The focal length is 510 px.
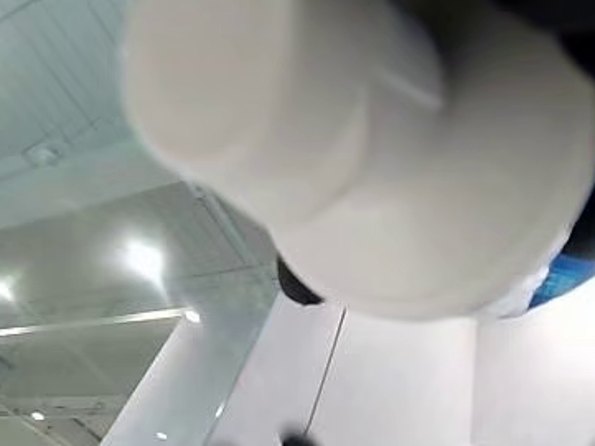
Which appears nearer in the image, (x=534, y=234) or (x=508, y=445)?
(x=534, y=234)

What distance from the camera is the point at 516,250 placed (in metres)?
0.064

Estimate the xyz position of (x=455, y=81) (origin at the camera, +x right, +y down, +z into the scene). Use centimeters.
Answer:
(1.9, -1.8, 6.1)

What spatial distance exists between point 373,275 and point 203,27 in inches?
1.50

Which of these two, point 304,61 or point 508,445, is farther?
point 508,445

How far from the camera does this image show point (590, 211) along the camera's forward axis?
0.098 metres

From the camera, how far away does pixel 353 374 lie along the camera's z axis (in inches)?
35.07

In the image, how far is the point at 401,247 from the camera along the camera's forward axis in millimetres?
67

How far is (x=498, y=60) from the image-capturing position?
0.195 feet

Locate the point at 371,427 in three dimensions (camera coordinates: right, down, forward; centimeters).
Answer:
(12.5, 35.0, 85.6)

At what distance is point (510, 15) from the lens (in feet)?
0.191

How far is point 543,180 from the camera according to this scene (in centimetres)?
6.2

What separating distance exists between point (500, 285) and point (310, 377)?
836 mm

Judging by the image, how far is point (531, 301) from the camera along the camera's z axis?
138mm

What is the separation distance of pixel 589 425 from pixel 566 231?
1.016 m

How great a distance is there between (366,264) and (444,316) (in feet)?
0.046

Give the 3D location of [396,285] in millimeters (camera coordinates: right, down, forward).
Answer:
(14, 9, 70)

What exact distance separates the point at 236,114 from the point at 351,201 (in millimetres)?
19

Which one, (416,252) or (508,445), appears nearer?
(416,252)

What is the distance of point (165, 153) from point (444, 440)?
3.270 ft

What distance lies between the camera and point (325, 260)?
0.073m
